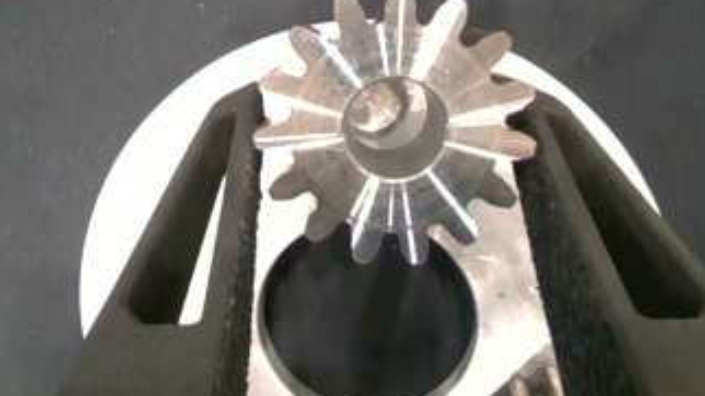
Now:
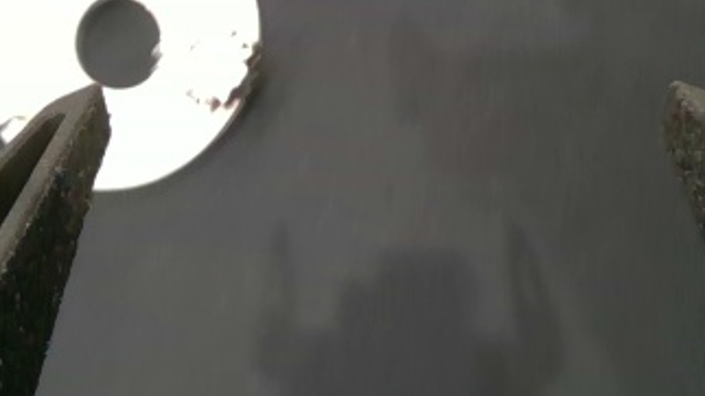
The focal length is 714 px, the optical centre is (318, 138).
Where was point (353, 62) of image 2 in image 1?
out of view
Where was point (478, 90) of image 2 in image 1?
out of view
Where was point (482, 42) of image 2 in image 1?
out of view
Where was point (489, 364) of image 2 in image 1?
out of view
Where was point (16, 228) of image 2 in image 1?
on the gripper
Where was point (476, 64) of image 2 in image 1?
out of view
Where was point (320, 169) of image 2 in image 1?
out of view
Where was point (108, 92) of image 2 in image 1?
out of view
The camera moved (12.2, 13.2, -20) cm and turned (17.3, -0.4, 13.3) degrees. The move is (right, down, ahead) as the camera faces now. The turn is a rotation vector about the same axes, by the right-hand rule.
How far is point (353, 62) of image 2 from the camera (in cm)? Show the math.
Same point in image 1: out of view, so can't triangulate
Estimated depth ≈ 33.8 cm
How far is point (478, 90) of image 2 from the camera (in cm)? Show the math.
Same point in image 1: out of view, so can't triangulate
Estimated depth ≈ 32.9 cm
